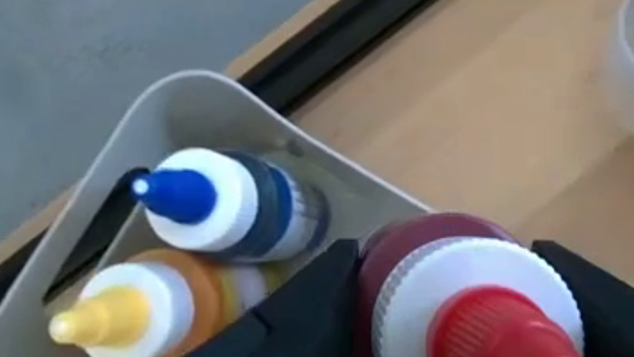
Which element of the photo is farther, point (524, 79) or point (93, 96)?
point (93, 96)

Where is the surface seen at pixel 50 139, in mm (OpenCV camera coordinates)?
(-550, -83, 1275)

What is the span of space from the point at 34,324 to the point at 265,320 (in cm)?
15.1

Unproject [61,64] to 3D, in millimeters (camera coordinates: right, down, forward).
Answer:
(-539, -244, 1294)

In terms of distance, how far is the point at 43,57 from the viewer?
1308 millimetres

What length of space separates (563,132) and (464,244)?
17.5 cm

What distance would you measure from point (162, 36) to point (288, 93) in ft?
3.52

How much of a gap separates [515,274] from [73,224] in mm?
154

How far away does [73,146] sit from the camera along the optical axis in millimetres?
1258

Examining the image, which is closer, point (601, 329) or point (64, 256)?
point (601, 329)

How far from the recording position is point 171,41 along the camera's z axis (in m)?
1.23

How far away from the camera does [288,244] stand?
200mm

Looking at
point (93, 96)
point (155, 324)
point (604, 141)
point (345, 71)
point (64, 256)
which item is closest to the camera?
point (155, 324)

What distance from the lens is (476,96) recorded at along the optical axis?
24.1cm

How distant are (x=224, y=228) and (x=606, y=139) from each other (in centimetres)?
16.2

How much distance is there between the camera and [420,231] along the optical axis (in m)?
0.10

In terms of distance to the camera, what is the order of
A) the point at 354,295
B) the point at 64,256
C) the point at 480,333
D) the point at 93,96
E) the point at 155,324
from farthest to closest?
the point at 93,96, the point at 64,256, the point at 155,324, the point at 354,295, the point at 480,333

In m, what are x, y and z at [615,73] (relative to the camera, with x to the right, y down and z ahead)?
(0.104, -0.036, 0.188)

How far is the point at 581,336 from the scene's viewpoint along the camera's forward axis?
7.4 centimetres

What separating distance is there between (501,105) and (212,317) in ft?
0.48

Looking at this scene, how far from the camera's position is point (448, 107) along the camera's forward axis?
0.24 meters

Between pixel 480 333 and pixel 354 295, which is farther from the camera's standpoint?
pixel 354 295

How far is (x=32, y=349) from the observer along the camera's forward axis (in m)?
0.20
